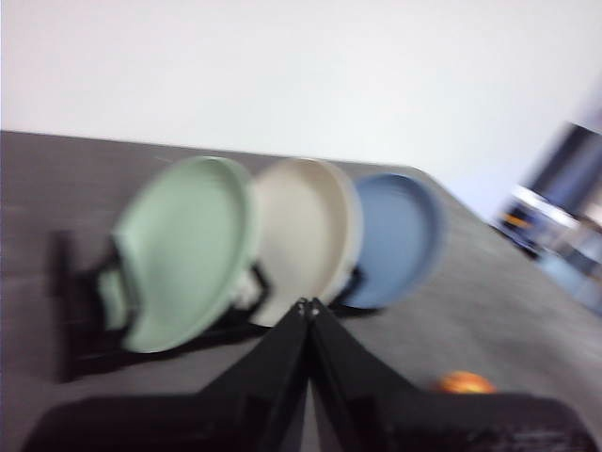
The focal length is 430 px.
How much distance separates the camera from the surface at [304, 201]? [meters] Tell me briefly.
The estimated depth of the surface at [304, 201] from the camera is 0.521 m.

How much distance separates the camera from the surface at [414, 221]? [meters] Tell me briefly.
The estimated depth of the surface at [414, 221] from the camera is 0.588 m.

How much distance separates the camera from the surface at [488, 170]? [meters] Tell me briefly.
The estimated depth of the surface at [488, 170] from the camera is 1.404 m.

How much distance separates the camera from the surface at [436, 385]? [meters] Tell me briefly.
The estimated depth of the surface at [436, 385] from the camera is 0.546 m.

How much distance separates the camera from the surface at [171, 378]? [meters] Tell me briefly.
The estimated depth of the surface at [171, 378] from the camera is 0.421 m.

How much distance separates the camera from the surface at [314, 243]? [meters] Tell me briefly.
The estimated depth of the surface at [314, 243] from the camera is 0.494 m.

